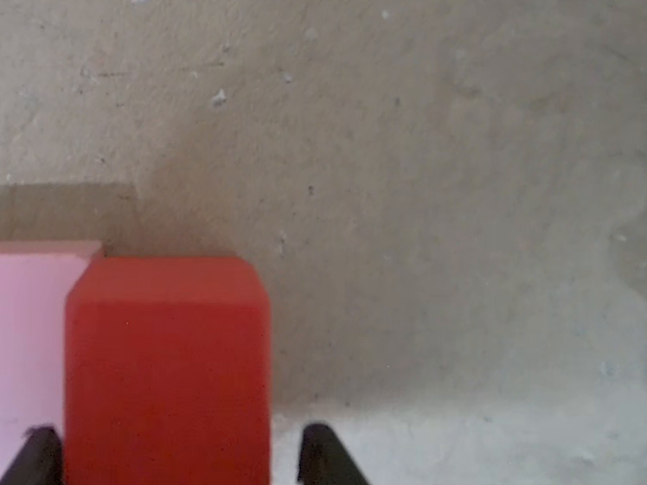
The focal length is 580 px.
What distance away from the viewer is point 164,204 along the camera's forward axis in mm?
124

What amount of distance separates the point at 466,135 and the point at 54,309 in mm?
92

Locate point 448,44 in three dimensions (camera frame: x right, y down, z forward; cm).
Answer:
(2.6, -4.1, 13.2)

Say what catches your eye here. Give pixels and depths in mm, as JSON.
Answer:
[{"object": "pink brick", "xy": [6, 348], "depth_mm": 107}, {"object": "red brick", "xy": [165, 422], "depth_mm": 84}]

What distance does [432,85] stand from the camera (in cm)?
13.3

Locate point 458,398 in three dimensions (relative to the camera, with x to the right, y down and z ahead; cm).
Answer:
(2.6, 2.9, 14.4)

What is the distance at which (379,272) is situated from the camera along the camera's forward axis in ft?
0.446

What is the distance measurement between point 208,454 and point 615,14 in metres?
0.120

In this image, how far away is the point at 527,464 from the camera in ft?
0.488

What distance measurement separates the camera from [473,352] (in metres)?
0.143

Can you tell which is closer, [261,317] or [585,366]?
[261,317]

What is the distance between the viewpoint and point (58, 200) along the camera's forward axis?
0.389ft

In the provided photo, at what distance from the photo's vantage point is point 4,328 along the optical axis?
0.348 ft

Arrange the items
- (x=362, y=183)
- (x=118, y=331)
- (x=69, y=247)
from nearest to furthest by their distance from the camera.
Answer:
1. (x=118, y=331)
2. (x=69, y=247)
3. (x=362, y=183)

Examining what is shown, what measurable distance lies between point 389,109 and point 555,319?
0.055 meters

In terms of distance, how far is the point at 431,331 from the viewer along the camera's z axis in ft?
0.460

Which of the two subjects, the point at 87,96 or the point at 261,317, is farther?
the point at 87,96

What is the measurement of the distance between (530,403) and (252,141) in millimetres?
79
